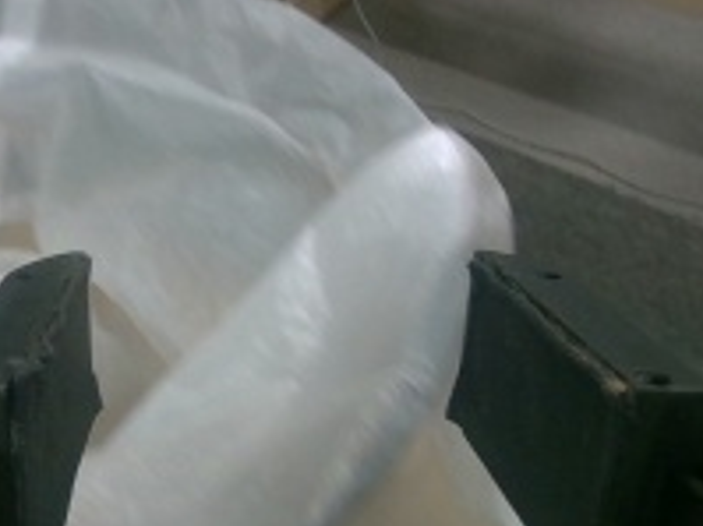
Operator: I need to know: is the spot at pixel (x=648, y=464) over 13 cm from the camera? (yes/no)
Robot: no
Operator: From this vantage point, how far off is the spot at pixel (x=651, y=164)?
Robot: The spot at pixel (x=651, y=164) appears at a camera distance of 164.9 cm.
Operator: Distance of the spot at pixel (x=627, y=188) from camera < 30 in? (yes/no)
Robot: no
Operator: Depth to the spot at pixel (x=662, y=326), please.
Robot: The estimated depth of the spot at pixel (x=662, y=326) from the camera is 135.6 cm.
